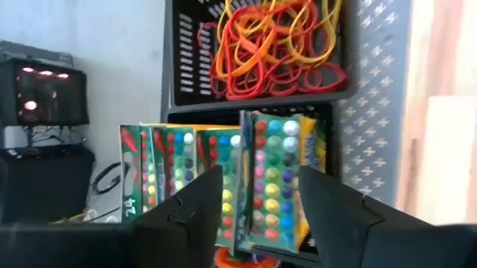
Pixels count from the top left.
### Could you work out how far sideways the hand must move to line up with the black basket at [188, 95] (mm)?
It comes to 61 mm left.

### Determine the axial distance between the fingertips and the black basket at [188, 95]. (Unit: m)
About 0.135 m along the axis.

